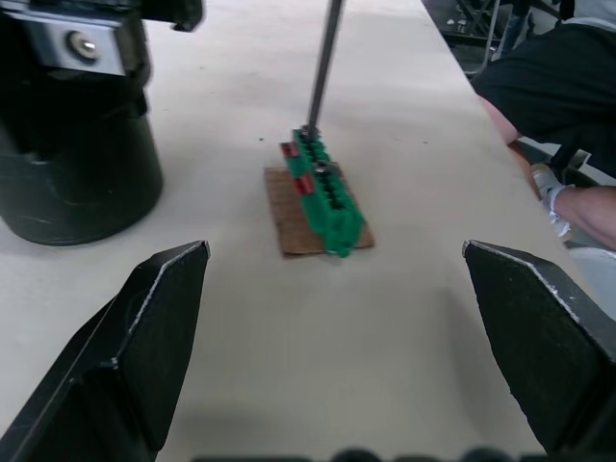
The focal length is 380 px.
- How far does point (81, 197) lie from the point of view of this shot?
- 0.10 meters
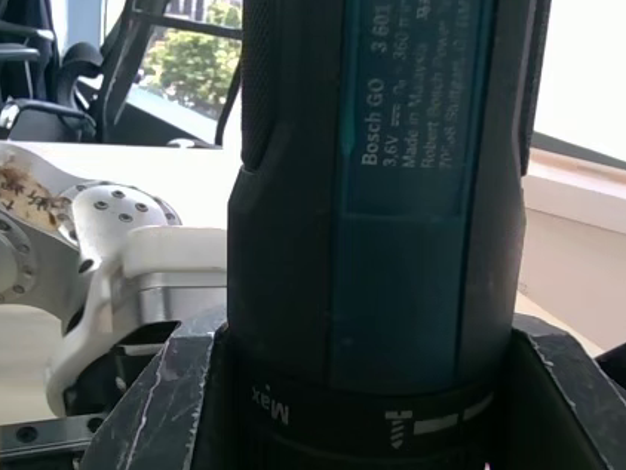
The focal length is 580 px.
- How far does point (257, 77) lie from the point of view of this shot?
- 0.07 meters
